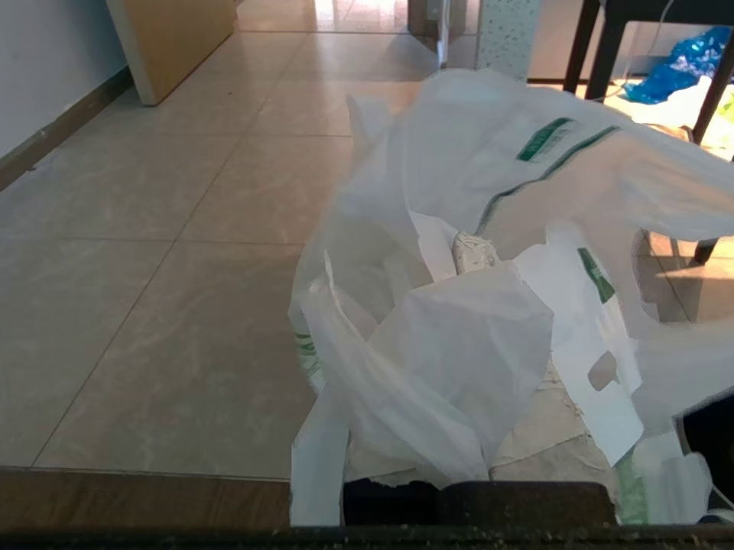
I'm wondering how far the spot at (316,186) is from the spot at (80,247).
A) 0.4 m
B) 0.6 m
B) 0.6 m
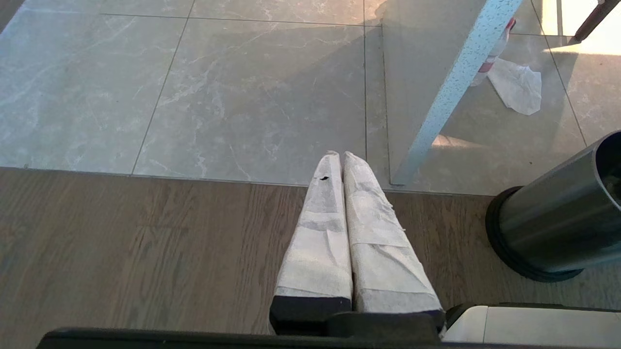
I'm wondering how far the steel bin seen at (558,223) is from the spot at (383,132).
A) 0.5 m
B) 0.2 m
A) 0.5 m
